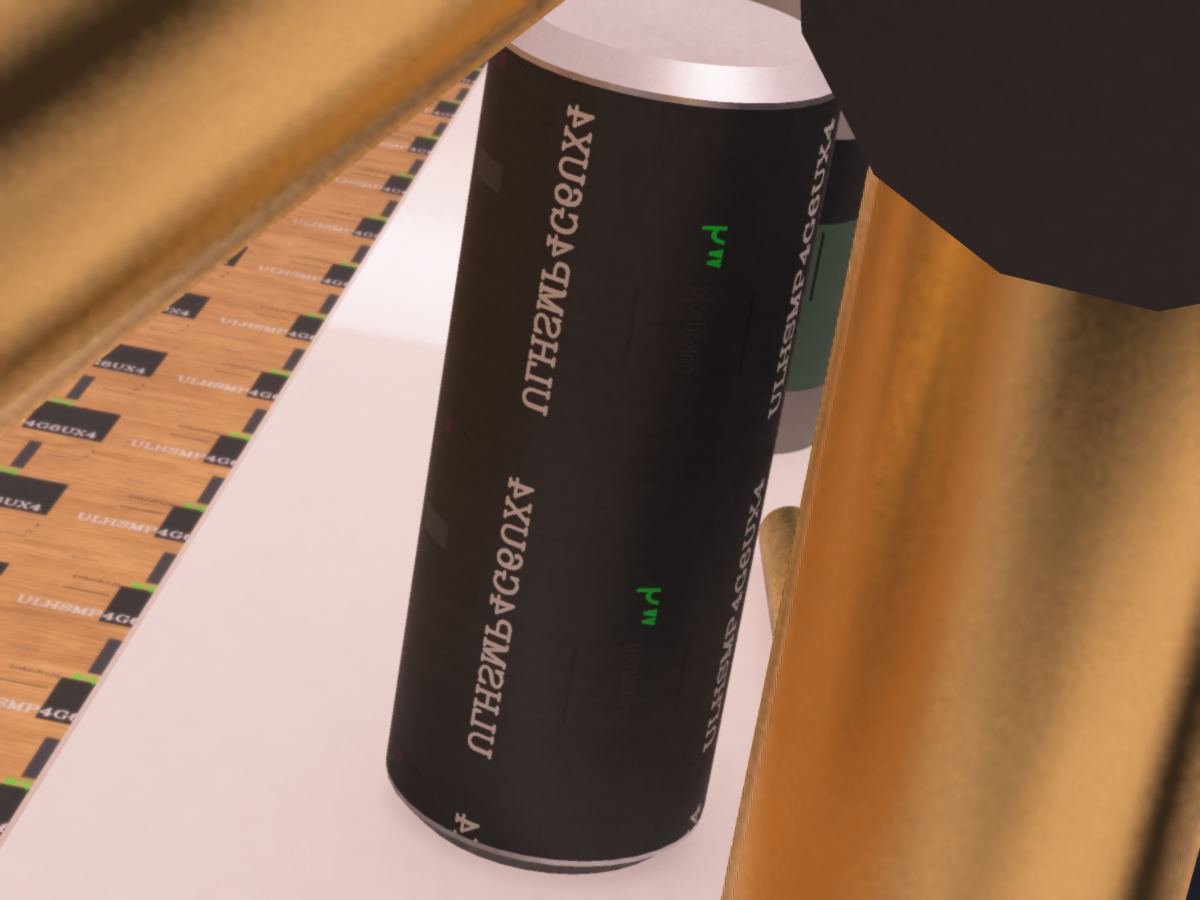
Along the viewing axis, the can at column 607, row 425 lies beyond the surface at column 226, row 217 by 23.2 centimeters.
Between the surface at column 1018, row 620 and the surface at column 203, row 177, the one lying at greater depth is the surface at column 1018, row 620.
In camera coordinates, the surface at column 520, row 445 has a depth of 43.6 centimeters.
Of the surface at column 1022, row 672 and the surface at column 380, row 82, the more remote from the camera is the surface at column 1022, row 672.
